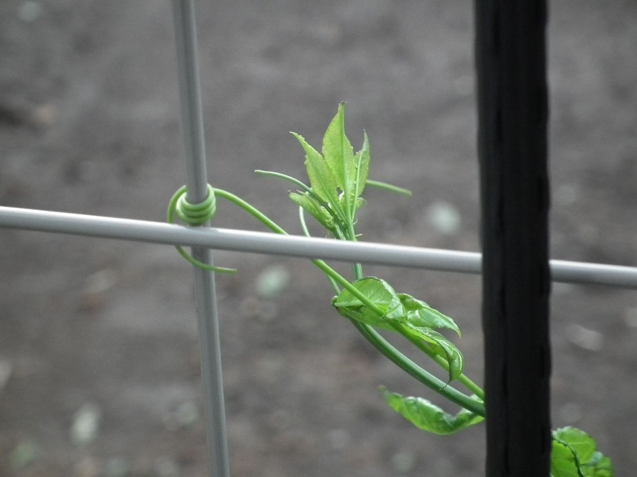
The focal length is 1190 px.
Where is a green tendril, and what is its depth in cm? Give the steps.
Position in the image: (194, 220)
Opposite edges: (182, 185), (210, 271)
Apparent span = sqrt((210 - 182)^2 + (271 - 185)^2) = 90 px
Actual span: about 2.5 cm
Depth = focal length * actual span / apparent span = 1190 * 2.5 / 90 = 33.1 cm
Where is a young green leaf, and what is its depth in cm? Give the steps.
Position in the image: (340, 157)
Opposite edges: (338, 105), (350, 215)
Apparent span = sqrt((350 - 338)^2 + (215 - 105)^2) = 111 px
Actual span: about 3.0 cm
Depth = focal length * actual span / apparent span = 1190 * 3.0 / 111 = 32.2 cm
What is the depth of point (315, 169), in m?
0.32
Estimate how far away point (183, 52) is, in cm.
31.0
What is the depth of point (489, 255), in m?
0.28
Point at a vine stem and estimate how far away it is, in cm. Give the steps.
Position in the image: (367, 328)
Opposite edges: (214, 190), (485, 414)
Apparent span = sqrt((485 - 214)^2 + (414 - 190)^2) = 352 px
Actual span: about 9.6 cm
Depth = focal length * actual span / apparent span = 1190 * 9.6 / 352 = 32.5 cm
